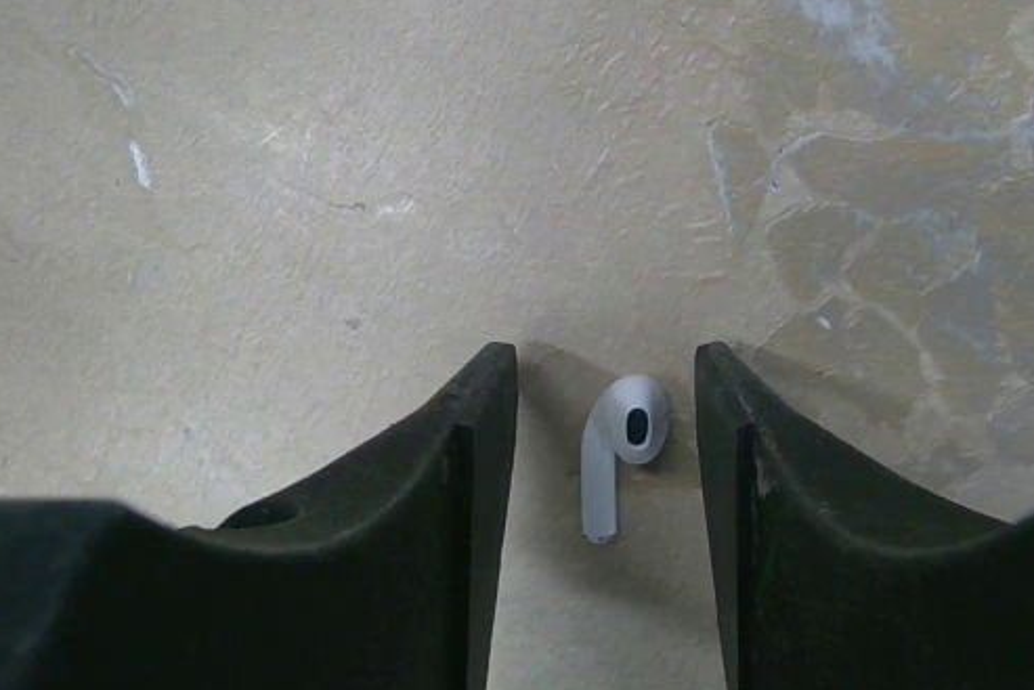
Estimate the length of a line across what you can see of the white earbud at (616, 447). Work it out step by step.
Real size ≈ 2.9 cm
Opposite edges: (581, 515), (652, 379)
Size in pixels = √((652 - 581)² + (515 - 379)²) = 153 px
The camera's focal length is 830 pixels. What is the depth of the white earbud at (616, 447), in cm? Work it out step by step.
Depth = focal length · real size / size in pixels = 830 · 2.9 / 153 = 15.7 cm
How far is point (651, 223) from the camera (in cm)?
15.4
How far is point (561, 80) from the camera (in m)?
0.154
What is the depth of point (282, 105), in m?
0.159
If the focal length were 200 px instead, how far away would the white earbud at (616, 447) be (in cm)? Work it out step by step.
Depth = focal length · real size / size in pixels = 200 · 2.9 / 153 = 3.8 cm
